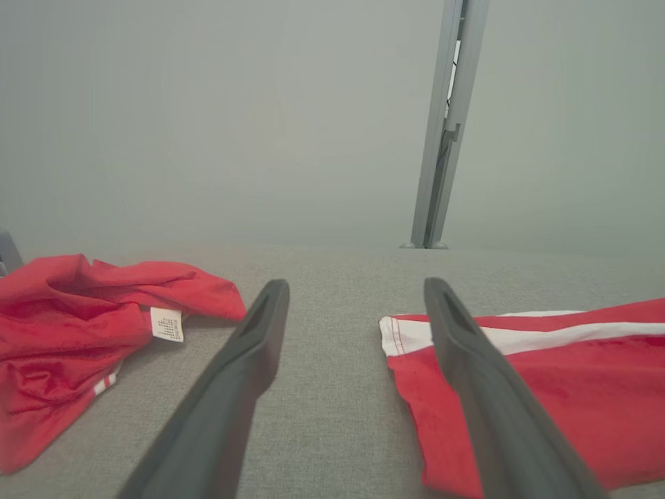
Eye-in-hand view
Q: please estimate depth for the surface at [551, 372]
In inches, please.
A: Roughly 9.0 in
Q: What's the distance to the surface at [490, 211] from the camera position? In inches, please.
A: Roughly 29.1 in
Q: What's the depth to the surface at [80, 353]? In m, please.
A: Roughly 0.255 m
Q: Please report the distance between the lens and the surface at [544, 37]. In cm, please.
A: Roughly 57.9 cm
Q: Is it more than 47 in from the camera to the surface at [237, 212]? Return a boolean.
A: False
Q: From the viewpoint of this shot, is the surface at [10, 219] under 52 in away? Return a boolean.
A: True
